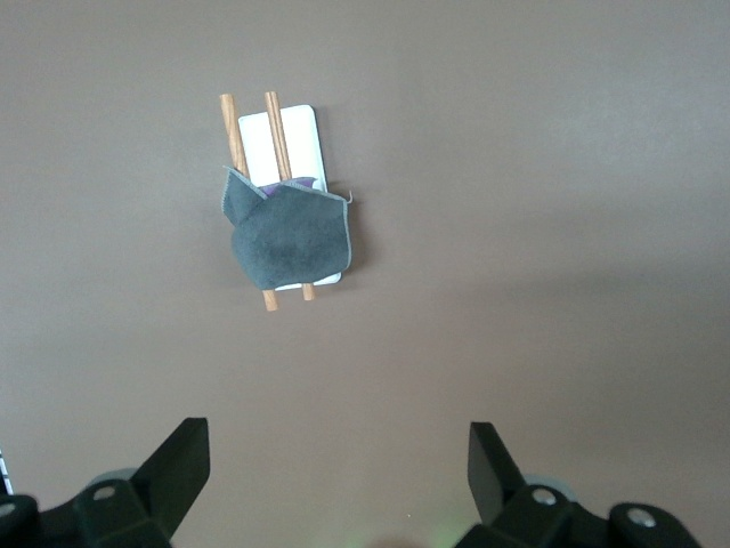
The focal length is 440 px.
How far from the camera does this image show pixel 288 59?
1.888 ft

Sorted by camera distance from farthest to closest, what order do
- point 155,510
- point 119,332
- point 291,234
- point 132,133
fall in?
point 119,332 → point 132,133 → point 291,234 → point 155,510

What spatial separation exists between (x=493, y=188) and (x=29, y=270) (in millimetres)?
699

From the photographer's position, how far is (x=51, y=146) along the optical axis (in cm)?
63.0

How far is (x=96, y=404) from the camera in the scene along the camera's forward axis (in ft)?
2.33

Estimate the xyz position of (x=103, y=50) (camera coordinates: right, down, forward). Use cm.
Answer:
(-36.1, -31.0, 59.6)

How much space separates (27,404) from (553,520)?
0.88m

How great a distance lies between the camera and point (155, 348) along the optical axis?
0.68m

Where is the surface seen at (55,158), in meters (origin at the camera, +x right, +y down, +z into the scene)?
(-0.453, -0.174, 0.633)

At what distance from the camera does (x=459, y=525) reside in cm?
68.9

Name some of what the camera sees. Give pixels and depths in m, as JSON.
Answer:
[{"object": "rack", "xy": [300, 130], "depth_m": 0.586}, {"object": "towel", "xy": [291, 234], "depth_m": 0.504}]

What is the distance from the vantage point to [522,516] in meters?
0.10

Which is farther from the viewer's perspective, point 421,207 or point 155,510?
point 421,207

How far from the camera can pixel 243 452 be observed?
2.298 ft

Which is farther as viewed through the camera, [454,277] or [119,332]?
[119,332]

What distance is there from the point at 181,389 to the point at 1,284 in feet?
1.06

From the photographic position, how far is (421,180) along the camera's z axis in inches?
23.22

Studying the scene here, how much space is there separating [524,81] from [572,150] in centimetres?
10.6
